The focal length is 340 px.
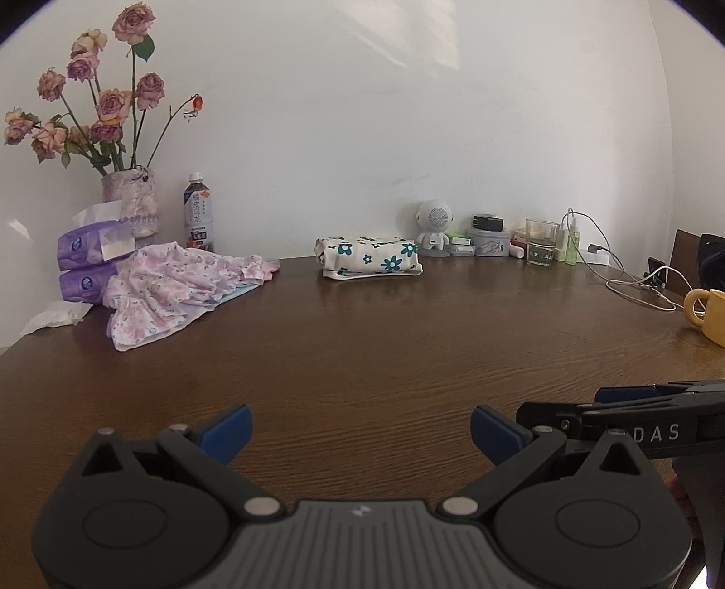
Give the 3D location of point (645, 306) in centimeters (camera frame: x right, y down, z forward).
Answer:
(54.2, -4.4, 47.5)

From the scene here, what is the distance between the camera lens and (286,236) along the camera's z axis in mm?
738

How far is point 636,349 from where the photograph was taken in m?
0.316

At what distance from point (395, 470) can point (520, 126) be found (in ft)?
3.131

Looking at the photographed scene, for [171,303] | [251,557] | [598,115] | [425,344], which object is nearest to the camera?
[251,557]

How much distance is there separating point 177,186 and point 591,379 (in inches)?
31.96

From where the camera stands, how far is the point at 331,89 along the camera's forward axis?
0.624 metres

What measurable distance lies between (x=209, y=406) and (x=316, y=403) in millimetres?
85

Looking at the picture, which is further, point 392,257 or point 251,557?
point 392,257

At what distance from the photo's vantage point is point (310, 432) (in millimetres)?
217

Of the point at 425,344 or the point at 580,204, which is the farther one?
the point at 580,204

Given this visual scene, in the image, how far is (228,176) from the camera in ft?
2.133

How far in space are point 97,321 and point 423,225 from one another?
0.693 metres

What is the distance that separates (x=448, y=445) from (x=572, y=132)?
1.086m

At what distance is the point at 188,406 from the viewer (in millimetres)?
237

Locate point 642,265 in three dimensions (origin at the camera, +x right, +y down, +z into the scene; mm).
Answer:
(1193, -268, 1045)

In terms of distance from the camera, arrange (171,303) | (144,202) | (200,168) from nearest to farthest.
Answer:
(171,303)
(144,202)
(200,168)

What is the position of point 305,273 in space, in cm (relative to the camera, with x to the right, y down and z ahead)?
(-10.3, -10.0, 60.4)

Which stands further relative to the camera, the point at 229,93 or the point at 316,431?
the point at 229,93

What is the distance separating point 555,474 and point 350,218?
74.7 centimetres

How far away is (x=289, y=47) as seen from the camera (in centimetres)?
55.6

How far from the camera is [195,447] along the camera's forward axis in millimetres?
78

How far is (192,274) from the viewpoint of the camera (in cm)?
45.2
